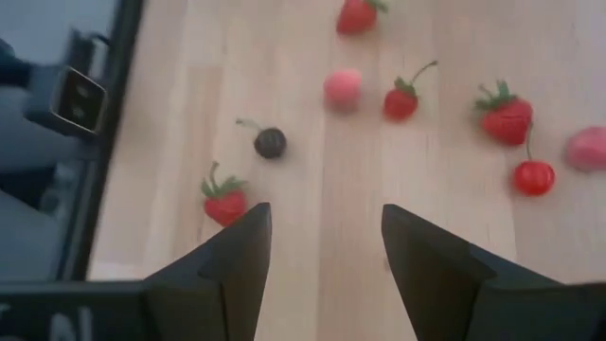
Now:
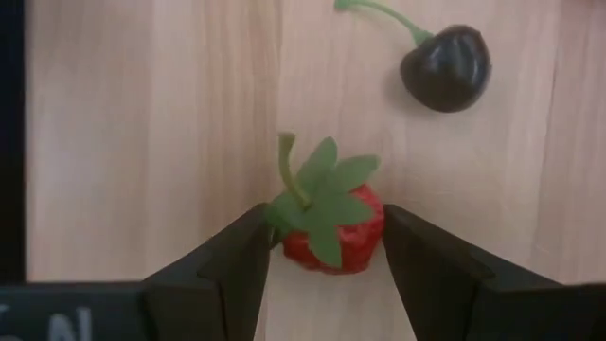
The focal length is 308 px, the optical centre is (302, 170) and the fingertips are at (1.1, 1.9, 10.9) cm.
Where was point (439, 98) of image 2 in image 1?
[267, 153]
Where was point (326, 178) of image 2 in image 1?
[229, 184]
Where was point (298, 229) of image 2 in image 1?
[213, 196]
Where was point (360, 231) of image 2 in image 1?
[234, 195]
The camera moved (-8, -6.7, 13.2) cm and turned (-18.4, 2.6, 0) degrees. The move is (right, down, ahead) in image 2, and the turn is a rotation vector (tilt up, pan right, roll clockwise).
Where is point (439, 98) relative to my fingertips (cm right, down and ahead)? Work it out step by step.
In image 1: (267, 153)
Lens distortion: small
Without the rotation = (267, 153) rotated by (18.4, -2.6, 0) degrees = (250, 48)
Parallax in x = 250 − 439 = -189 px
Pixels from centre = 250 − 302 = -52 px
Depth = (focal length × move right − pixels from centre × move ahead) ÷ parallax = (308 × (-8) − (-52) × 13.2) ÷ (-189) = (-2464 − (-686.4)) ÷ (-189) = -1777.6 ÷ (-189) = 9.4 cm
Right of the camera = (x − centre x) × depth ÷ focal length = (439 − 302) × 9.4 ÷ 308 = 4.2 cm
Down from the camera = (y − centre y) × depth ÷ focal length = (98 − 170) × 9.4 ÷ 308 = -2.2 cm
From the fingertips = (right, down, depth) − fingertips = (4.2, -2.2, 9.4) − (1.1, 1.9, 10.9) = (3.1, -4.1, -1.5) cm
Between the fingers? no
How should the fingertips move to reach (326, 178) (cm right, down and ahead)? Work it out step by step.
In image 1: (229, 184)
Lens distortion: small
Without the rotation = (229, 184) rotated by (18.4, -2.6, 0) degrees = (211, 82)
Parallax in x = 211 − 326 = -115 px
Pixels from centre = 211 − 302 = -91 px
Depth = (focal length × move right − pixels from centre × move ahead) ÷ parallax = (308 × (-8) − (-91) × 13.2) ÷ (-115) = (-2464 − (-1201.2)) ÷ (-115) = -1262.8 ÷ (-115) = 11.0 cm
Right of the camera = (x − centre x) × depth ÷ focal length = (326 − 302) × 11.0 ÷ 308 = 0.9 cm
Down from the camera = (y − centre y) × depth ÷ focal length = (178 − 170) × 11.0 ÷ 308 = 0.3 cm
From the fingertips = (right, down, depth) − fingertips = (0.9, 0.3, 11.0) − (1.1, 1.9, 10.9) = (-0.2, -1.6, 0.1) cm
Between the fingers? maybe
